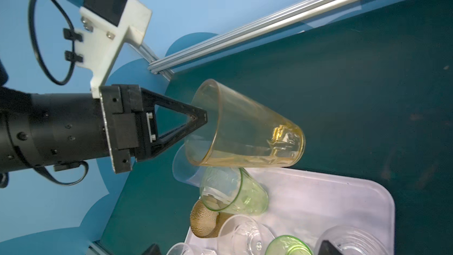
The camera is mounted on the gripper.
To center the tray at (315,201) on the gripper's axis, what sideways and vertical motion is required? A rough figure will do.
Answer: It's 0.15 m to the right and 0.15 m down.
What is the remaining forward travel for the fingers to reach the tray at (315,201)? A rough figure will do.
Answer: I'd say 0.20 m.
